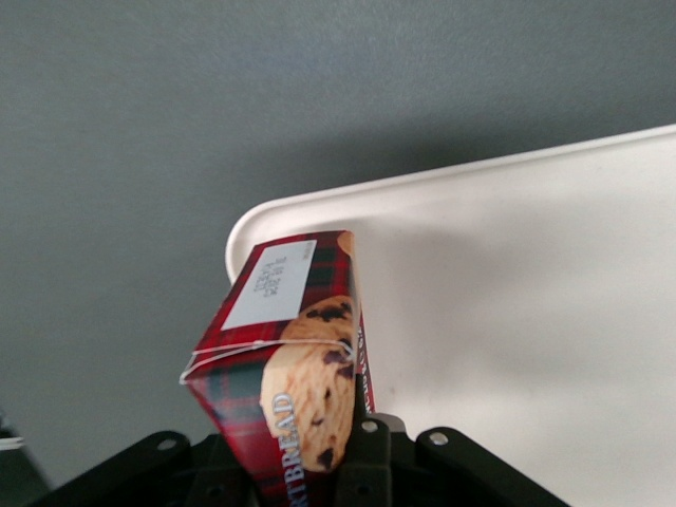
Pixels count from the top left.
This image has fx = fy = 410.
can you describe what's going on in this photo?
a black gripper at the bottom is holding a red tartan box with a picture of a chocolate chip cookie on it. the box is over the corner of a white tray, which sits on a plain grey surface.
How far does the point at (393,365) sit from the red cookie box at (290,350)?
0.158 metres
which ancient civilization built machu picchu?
the inca
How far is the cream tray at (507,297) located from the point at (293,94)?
0.150 metres
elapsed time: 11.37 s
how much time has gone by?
11.37 seconds
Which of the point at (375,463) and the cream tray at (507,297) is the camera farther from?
the cream tray at (507,297)
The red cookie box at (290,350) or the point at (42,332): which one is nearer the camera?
the red cookie box at (290,350)
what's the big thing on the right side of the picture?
a white tray
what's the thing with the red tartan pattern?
a box of shortbread
